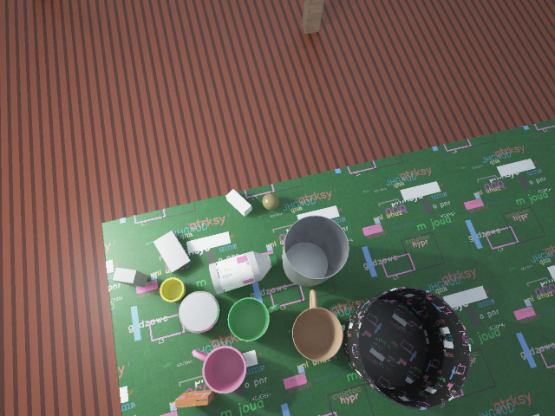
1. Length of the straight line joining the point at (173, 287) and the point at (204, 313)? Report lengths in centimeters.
10.0 centimetres
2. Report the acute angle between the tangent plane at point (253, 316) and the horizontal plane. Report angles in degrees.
0°
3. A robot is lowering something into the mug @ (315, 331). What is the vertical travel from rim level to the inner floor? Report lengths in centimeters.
8.0 centimetres
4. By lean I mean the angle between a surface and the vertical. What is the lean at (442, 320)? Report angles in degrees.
2°
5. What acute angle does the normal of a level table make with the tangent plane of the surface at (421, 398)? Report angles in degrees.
2°
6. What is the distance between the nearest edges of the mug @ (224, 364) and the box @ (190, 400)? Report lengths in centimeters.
1.0 centimetres
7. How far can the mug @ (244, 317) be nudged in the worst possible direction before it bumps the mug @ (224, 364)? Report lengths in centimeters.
1.9 centimetres
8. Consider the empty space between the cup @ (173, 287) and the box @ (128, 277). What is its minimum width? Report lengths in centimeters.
4.4 centimetres
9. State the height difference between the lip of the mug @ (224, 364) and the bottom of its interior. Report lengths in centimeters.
6.6 centimetres
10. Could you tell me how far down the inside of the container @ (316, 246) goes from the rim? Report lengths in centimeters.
18.0 centimetres
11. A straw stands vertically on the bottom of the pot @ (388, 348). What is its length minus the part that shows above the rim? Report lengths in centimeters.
15.3 centimetres
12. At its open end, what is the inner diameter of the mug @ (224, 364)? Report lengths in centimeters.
7.5 centimetres
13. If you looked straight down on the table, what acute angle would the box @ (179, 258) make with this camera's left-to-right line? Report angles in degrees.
56°
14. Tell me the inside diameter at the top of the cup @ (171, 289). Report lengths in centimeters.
4.3 centimetres
